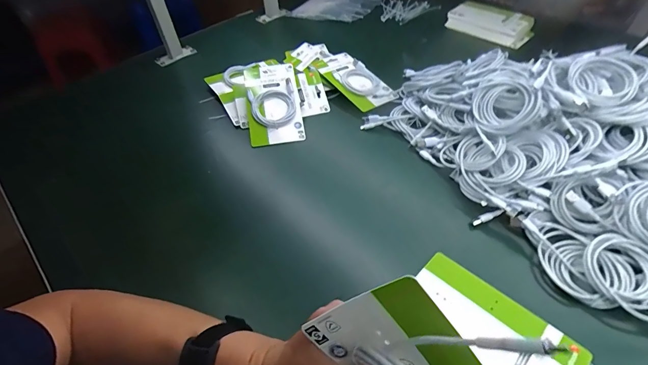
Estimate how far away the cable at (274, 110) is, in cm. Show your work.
Opposite edges: (268, 65), (278, 144)
Real size ≈ 15.5 cm
Size in pixels = √((278 - 268)² + (144 - 65)²) = 80 px
Focal length ≈ 350 px
Depth = focal length × real size / size in pixels = 350 × 15.5 / 80 = 67.8 cm
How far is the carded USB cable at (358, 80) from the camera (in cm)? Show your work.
Opposite edges: (327, 55), (381, 105)
Real size ≈ 15.3 cm
Size in pixels = √((381 - 327)² + (105 - 55)²) = 74 px
Depth = focal length × real size / size in pixels = 350 × 15.3 / 74 = 72.4 cm
